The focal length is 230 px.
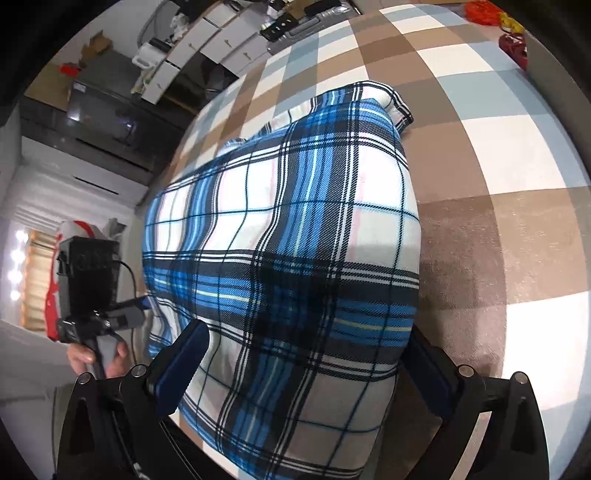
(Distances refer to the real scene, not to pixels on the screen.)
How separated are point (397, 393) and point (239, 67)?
5.033ft

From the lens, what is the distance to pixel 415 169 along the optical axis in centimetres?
13.6

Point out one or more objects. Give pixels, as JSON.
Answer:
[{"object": "plaid garment", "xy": [295, 240]}, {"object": "checked cover", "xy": [498, 155]}]

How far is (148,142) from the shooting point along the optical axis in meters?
1.478

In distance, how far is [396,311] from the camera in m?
0.091

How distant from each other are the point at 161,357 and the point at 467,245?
16.9cm

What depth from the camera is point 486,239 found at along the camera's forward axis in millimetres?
100

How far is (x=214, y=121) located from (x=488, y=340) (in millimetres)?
517

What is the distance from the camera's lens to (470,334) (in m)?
0.095

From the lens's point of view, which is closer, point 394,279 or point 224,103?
point 394,279

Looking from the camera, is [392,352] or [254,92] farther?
[254,92]

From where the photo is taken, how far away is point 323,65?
8.82 inches

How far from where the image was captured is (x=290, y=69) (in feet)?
0.884

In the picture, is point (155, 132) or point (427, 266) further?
point (155, 132)

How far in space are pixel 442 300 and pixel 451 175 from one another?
0.263 feet

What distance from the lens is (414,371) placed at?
9.2 centimetres

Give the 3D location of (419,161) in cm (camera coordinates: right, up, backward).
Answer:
(8.1, 6.5, -13.4)

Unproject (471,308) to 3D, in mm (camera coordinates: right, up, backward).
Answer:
(93, -30, -99)
